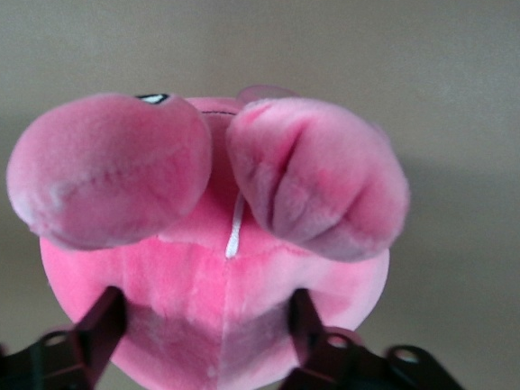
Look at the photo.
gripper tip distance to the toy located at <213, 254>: 2.1 inches.
